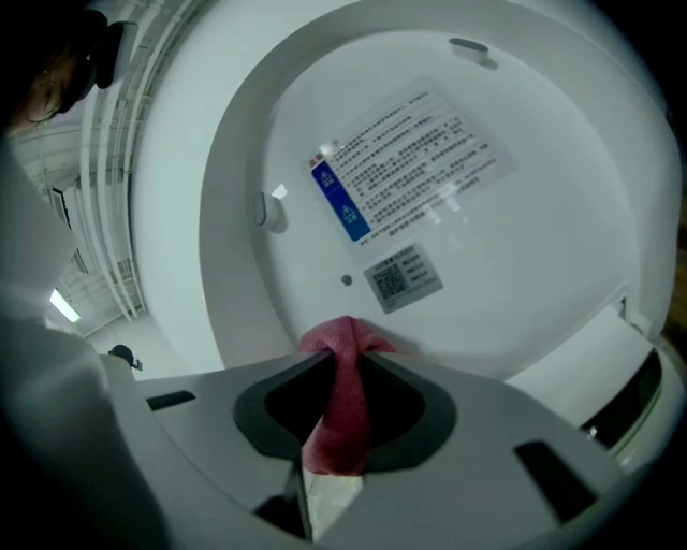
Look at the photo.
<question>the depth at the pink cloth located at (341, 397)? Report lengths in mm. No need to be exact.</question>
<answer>92 mm</answer>
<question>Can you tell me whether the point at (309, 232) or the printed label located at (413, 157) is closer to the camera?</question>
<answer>the printed label located at (413, 157)</answer>
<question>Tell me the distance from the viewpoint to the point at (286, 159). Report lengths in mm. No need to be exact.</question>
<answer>142 mm</answer>
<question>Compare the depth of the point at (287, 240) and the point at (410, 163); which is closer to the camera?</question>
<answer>the point at (410, 163)</answer>
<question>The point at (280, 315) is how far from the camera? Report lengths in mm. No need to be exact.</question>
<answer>162 mm</answer>
